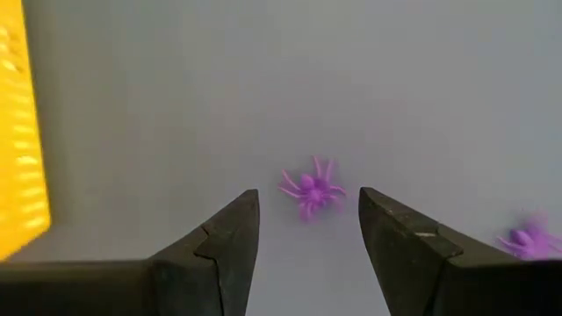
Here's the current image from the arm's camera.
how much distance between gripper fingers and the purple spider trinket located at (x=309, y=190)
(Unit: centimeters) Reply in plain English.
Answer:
The straight-line distance between the gripper tips and the purple spider trinket located at (x=309, y=190) is 3.3 cm.
